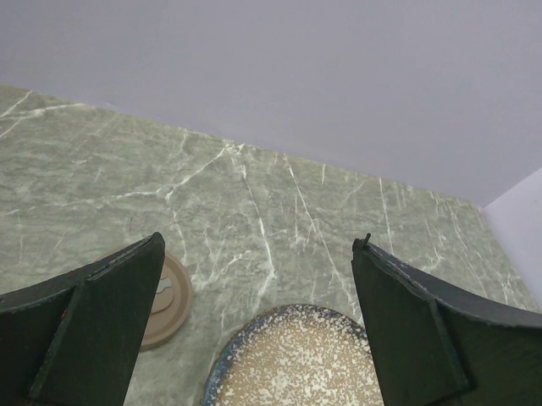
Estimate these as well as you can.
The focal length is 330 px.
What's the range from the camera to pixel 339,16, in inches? 18.5 inches or so.
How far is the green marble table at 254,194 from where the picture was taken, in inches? It's about 21.4 inches away.
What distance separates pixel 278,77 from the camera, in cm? About 53.3 centimetres from the camera.
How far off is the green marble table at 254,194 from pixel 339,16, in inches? My estimate is 11.5 inches.
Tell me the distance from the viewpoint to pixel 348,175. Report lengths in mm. About 696 millimetres.
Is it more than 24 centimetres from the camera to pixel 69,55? yes
